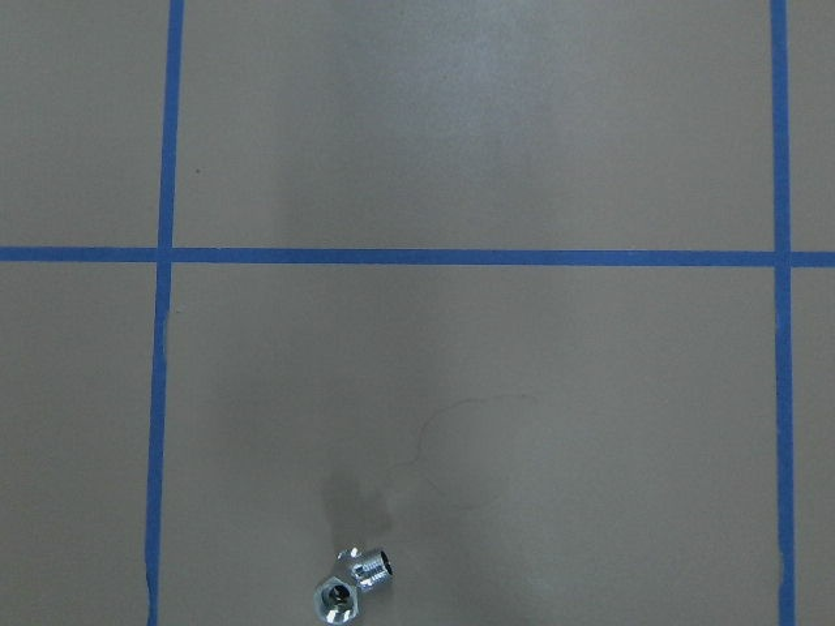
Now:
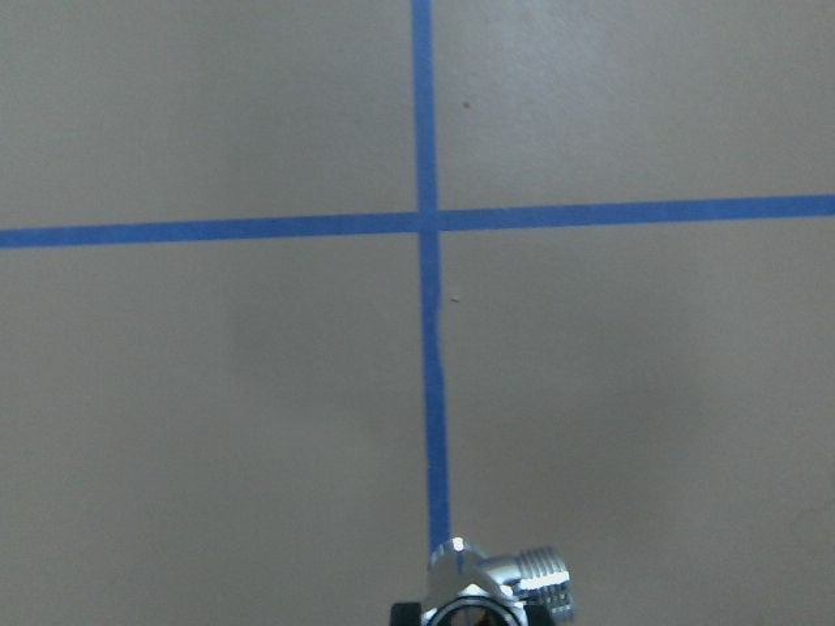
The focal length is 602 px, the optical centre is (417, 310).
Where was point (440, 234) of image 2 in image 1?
[173, 264]
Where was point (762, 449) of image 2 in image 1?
[379, 423]
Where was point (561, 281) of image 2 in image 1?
[253, 301]
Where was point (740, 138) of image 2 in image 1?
[383, 204]
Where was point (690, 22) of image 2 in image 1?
[357, 115]
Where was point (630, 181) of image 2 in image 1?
[306, 231]
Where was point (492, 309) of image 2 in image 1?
[204, 319]
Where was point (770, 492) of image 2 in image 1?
[381, 452]
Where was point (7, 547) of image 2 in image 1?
out of view
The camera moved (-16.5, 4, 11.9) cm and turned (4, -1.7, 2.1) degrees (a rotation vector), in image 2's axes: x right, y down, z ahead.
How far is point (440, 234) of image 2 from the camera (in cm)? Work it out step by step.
In image 1: (173, 264)
Lens distortion: small
With the camera's turn undone = (173, 264) rotated by (-4, 1.7, -2.1) degrees = (193, 315)
Parallax in x = 193 - 440 = -247 px
Pixels from centre = 193 - 417 = -224 px
Depth = (focal length × move right - pixels from centre × move ahead) / parallax = (602 × (-16.5) - (-224) × 11.9) / (-247) = (-9933 - (-2665.6)) / (-247) = -7267.4 / (-247) = 29.4 cm
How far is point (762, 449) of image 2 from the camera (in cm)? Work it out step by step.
In image 1: (379, 423)
Lens distortion: small
With the camera's turn undone = (379, 423) rotated by (-4, 1.7, -2.1) degrees = (401, 468)
Parallax in x = 401 - 762 = -361 px
Pixels from centre = 401 - 417 = -16 px
Depth = (focal length × move right - pixels from centre × move ahead) / parallax = (602 × (-16.5) - (-16) × 11.9) / (-361) = (-9933 - (-190.4)) / (-361) = -9742.6 / (-361) = 27.0 cm
